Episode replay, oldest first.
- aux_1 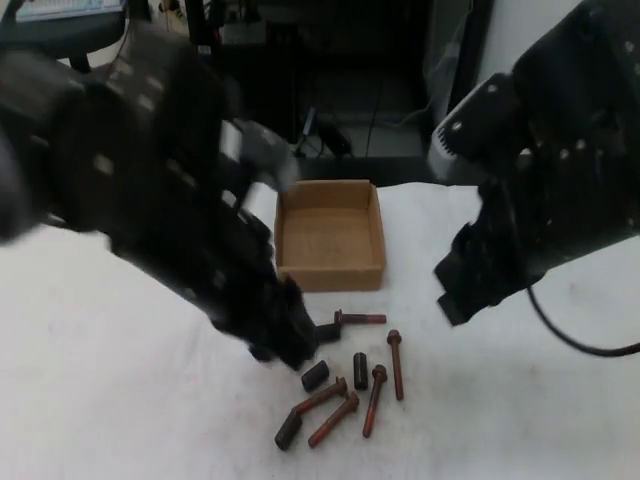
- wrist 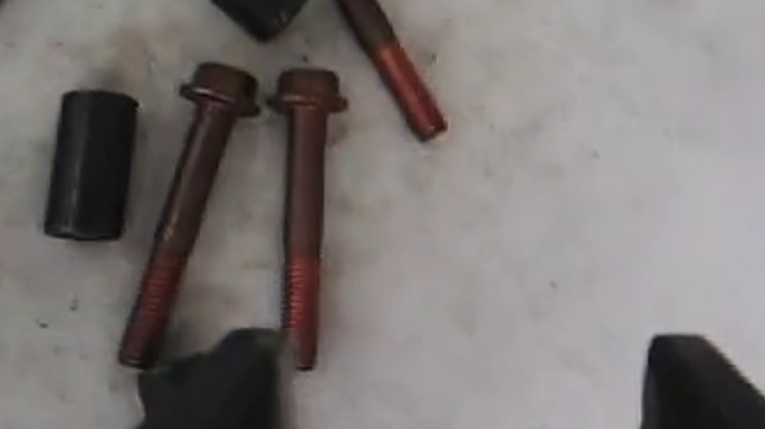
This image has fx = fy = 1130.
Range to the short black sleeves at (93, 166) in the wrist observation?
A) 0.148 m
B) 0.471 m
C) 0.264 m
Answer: C)
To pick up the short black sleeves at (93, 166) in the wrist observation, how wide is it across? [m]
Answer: 0.017 m
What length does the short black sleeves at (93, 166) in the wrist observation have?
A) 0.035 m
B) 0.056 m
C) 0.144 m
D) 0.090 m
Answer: A)
